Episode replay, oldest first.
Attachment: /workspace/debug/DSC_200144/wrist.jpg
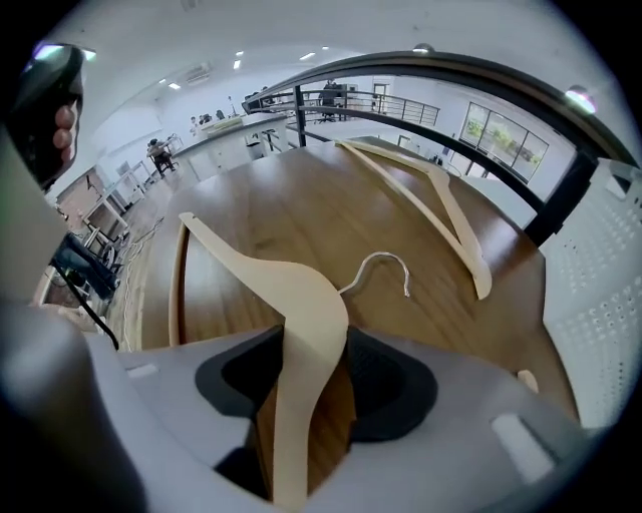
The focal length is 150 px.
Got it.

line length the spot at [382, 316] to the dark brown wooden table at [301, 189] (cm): 21.5
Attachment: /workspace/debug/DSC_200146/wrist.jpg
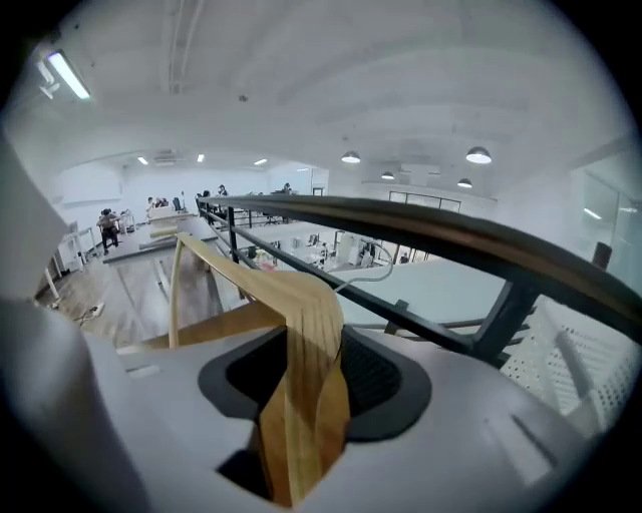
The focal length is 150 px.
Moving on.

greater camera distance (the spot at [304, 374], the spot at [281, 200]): spot at [281, 200]
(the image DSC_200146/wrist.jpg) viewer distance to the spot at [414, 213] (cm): 23.5
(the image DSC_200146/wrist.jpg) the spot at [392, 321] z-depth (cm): 31.3
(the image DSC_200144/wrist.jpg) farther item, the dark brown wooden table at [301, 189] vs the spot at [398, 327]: dark brown wooden table at [301, 189]
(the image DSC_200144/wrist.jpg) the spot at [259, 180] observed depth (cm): 27.0
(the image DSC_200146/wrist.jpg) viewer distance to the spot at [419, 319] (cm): 28.4
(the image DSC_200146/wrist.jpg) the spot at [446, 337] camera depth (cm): 22.9
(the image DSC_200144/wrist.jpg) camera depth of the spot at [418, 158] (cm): 30.6
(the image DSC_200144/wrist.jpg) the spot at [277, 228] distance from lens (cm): 19.3
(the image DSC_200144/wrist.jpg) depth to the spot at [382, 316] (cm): 12.2
